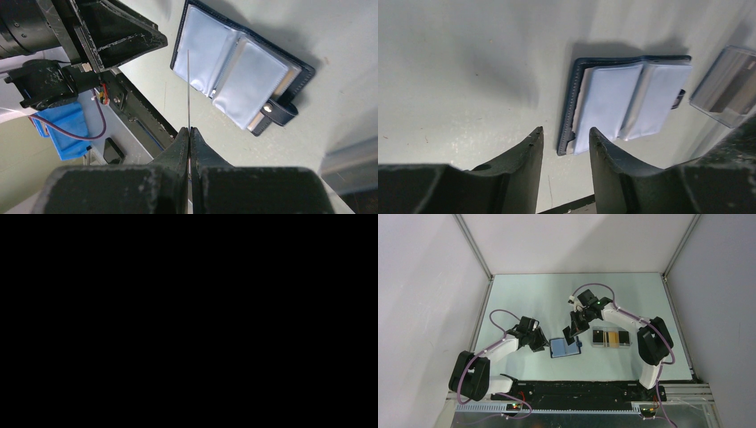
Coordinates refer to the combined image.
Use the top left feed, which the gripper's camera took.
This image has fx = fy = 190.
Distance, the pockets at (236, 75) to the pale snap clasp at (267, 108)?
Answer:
They're about 4.7 centimetres apart.
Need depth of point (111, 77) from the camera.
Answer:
Point (111, 77) sits about 40.7 centimetres away.
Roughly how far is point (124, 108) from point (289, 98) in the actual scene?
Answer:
I'd say 34.8 centimetres.
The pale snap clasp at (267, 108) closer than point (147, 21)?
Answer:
Yes.
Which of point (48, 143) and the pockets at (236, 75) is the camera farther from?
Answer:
The farther one is point (48, 143).
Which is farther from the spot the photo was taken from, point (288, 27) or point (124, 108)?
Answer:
Point (124, 108) lies farther out.
